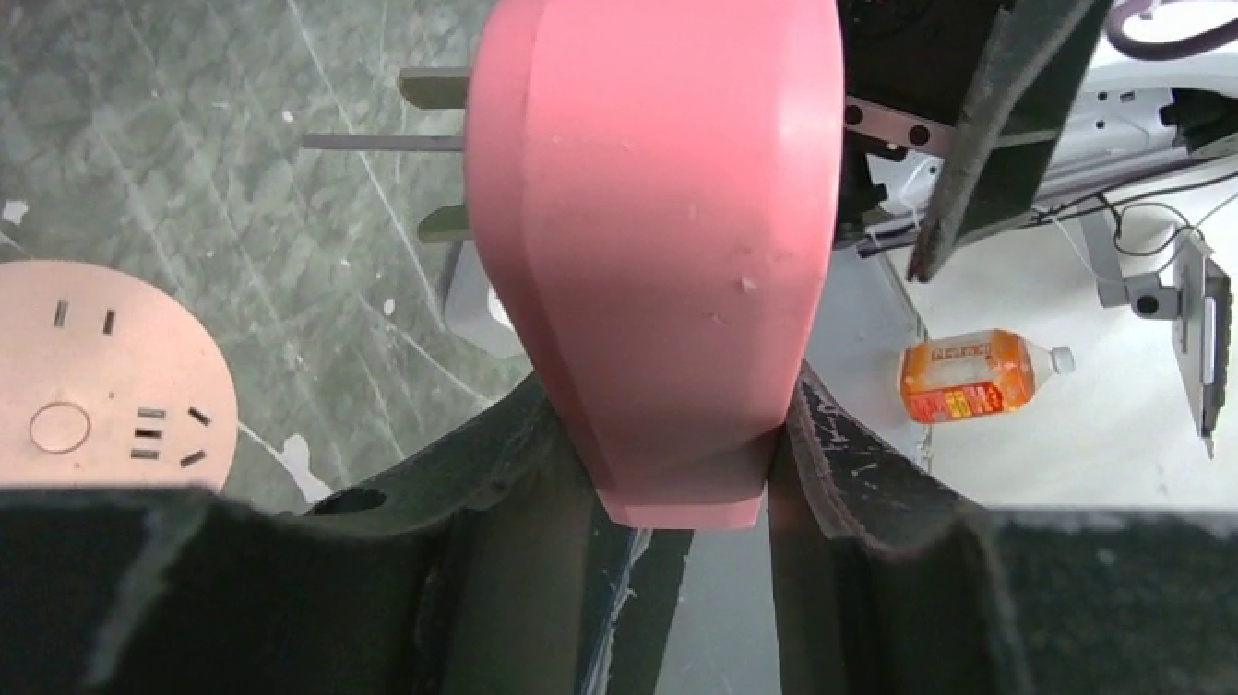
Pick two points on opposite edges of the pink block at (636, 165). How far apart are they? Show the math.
True size ~ 3.6 cm
Edge pixels: (465, 160), (838, 172)
Apparent size = sqrt((838 - 465)**2 + (172 - 160)**2) = 373 px
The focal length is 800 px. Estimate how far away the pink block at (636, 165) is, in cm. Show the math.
Distance = focal length * true size / apparent size = 800 * 3.6 / 373 = 7.7 cm
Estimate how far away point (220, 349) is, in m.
0.30
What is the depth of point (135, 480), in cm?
24.1
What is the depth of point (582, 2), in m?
0.08
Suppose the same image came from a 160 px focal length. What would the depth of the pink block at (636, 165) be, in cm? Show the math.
Distance = focal length * true size / apparent size = 160 * 3.6 / 373 = 1.5 cm
